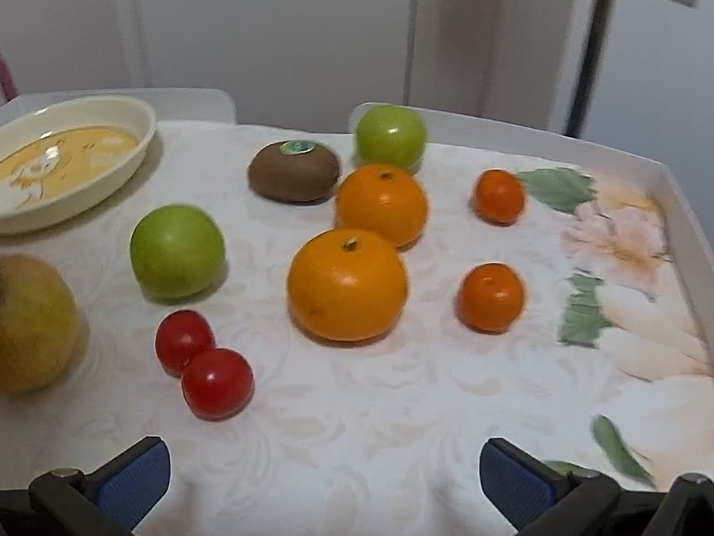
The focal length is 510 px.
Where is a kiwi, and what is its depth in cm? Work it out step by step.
Position in the image: (294, 172)
Opposite edges: (248, 171), (340, 171)
Apparent size = 340 - 248 = 92 px
Actual size ≈ 6.5 cm
Distance = focal length · actual size / apparent size = 510 · 6.5 / 92 = 36.0 cm
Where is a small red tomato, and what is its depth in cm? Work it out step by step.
Position in the image: (219, 379)
Opposite edges: (185, 400), (250, 367)
Apparent size = √((250 - 185)² + (400 - 367)²) = 73 px
Actual size ≈ 3.3 cm
Distance = focal length · actual size / apparent size = 510 · 3.3 / 73 = 23.1 cm
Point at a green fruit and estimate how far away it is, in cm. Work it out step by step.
Position in the image: (177, 248)
Opposite edges: (132, 268), (221, 233)
Apparent size = √((221 - 132)² + (268 - 233)²) = 96 px
Actual size ≈ 5.3 cm
Distance = focal length · actual size / apparent size = 510 · 5.3 / 96 = 28.2 cm
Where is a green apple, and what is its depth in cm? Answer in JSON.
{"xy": [391, 135], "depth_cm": 34.5}
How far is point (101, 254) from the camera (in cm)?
31.6
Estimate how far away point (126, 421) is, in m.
0.23
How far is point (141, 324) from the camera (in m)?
0.27
